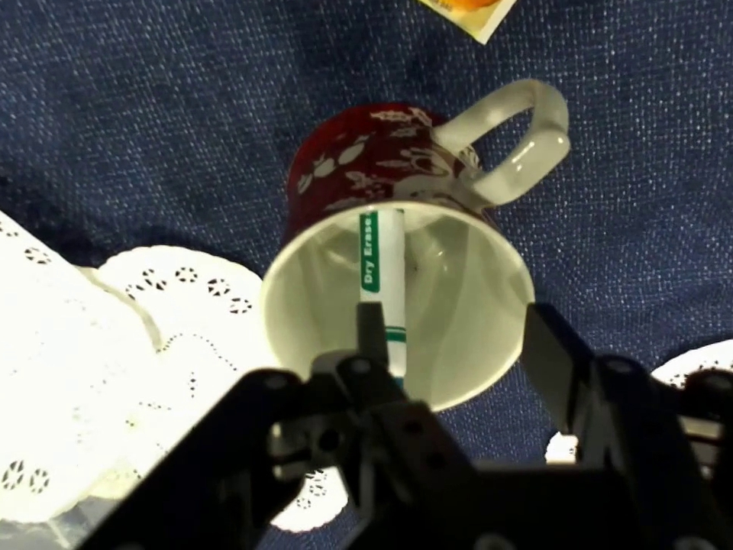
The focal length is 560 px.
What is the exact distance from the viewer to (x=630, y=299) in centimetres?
30.0

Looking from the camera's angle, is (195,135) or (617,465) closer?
(617,465)

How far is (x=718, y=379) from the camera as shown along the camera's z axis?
0.395 feet

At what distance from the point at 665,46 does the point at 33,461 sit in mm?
381

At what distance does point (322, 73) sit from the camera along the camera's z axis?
9.05 inches

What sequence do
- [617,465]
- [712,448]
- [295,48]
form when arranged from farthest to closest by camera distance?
[295,48]
[712,448]
[617,465]

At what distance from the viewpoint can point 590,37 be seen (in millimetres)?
224

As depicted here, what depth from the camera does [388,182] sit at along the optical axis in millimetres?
179

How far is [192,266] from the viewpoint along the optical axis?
27.9cm

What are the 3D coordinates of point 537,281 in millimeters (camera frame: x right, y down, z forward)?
(89, 3, 292)

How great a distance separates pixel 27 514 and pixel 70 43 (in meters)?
0.257

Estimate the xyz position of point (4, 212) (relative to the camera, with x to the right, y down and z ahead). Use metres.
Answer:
(-0.175, -0.030, 0.267)

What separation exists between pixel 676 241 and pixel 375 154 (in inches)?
6.84

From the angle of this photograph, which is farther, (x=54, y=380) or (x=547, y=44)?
(x=54, y=380)

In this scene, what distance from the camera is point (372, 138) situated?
211mm

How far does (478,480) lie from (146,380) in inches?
10.71

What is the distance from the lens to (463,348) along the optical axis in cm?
22.4

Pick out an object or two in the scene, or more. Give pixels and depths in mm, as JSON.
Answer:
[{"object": "marker", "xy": [395, 291], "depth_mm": 220}]
